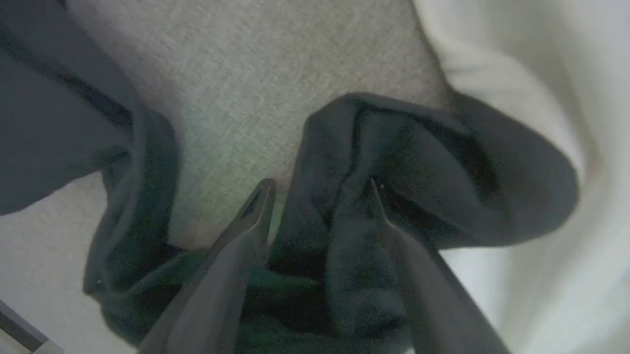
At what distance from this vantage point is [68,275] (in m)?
0.152

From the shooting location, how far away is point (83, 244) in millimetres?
136

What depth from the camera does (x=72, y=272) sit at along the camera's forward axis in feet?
0.494

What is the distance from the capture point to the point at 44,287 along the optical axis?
158 mm

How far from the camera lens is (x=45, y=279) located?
15.8 centimetres

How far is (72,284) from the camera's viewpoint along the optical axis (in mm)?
154
